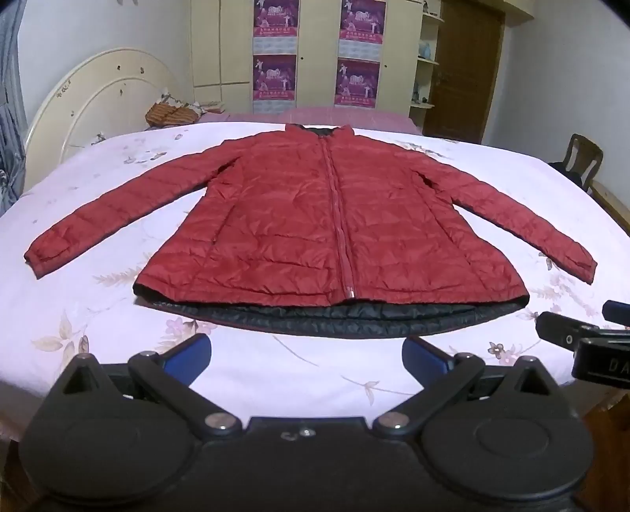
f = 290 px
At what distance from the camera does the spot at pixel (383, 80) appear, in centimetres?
220
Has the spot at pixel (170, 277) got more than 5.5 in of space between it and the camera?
Yes.
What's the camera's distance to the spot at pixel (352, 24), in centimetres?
183
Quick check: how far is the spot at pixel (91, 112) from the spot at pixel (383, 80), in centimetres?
233
